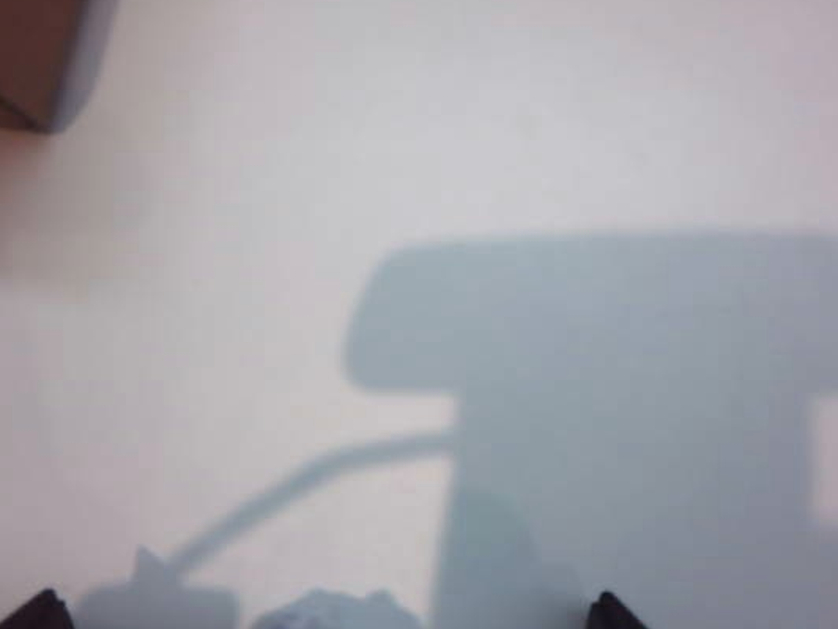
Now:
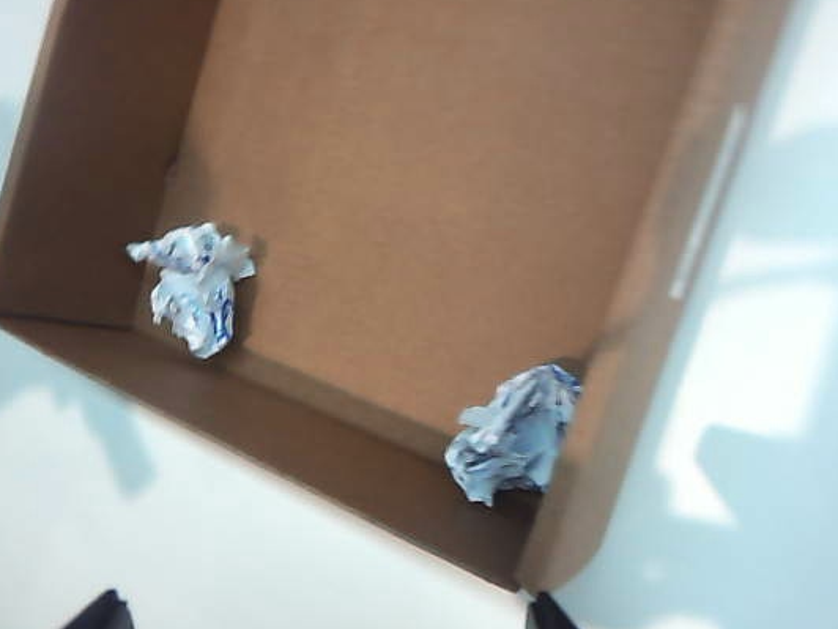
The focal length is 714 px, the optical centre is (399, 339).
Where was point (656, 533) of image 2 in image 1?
[126, 119]
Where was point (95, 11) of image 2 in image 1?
out of view
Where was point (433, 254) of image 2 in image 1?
out of view
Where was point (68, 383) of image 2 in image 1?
out of view
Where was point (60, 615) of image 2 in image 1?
on the gripper
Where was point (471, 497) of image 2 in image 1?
out of view
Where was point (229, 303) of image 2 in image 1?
out of view
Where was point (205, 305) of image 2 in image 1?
out of view
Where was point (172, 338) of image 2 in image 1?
out of view
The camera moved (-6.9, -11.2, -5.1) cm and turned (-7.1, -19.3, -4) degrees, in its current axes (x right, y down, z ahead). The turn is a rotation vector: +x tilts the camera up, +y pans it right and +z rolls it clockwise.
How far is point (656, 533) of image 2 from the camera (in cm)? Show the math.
In image 1: (126, 119)
Lens distortion: small
Without the rotation = (126, 119) rotated by (7.1, 19.3, 4) degrees = (391, 25)
Parallax in y = 25 - 533 = -508 px
Pixels from centre = 25 - 339 = -314 px
Depth = (focal length * move down - pixels from centre * move ahead) / parallax = (714 * (-11.2) - (-314) * (-5.1)) / (-508) = (-7996.8 - 1601.4) / (-508) = -9598.2 / (-508) = 18.9 cm
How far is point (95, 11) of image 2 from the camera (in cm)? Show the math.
In image 1: out of view, so can't triangulate
Depth by eye: about 23.8 cm
